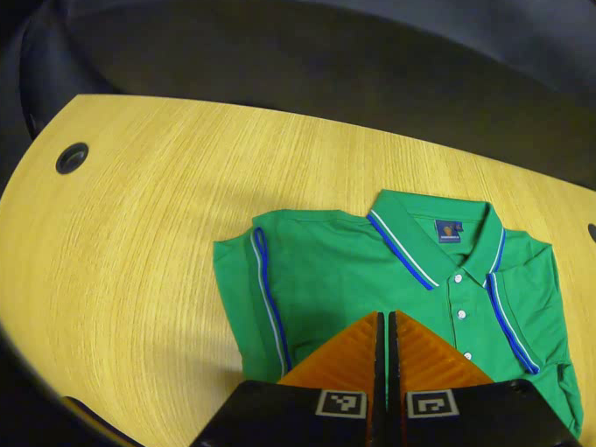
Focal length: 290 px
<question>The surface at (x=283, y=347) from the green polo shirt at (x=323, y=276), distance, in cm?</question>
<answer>7.3 cm</answer>
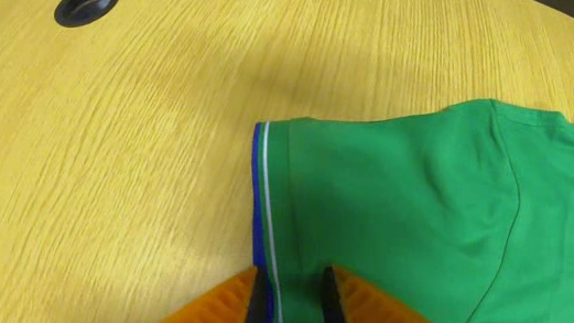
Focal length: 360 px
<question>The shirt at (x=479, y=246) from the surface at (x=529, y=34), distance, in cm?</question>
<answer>18.4 cm</answer>
